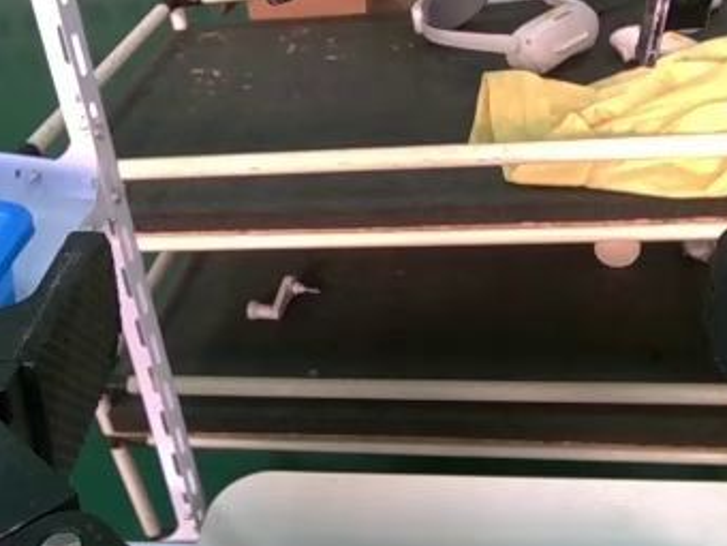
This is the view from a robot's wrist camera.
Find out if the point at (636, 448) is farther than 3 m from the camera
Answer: No
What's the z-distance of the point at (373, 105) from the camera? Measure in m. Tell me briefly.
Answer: About 1.35 m from the camera.
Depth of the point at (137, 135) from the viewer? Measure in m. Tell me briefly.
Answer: Close to 1.37 m.
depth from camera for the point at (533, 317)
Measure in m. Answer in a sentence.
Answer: I'd say 1.46 m.
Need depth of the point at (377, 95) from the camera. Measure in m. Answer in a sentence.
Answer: It's 1.38 m away.
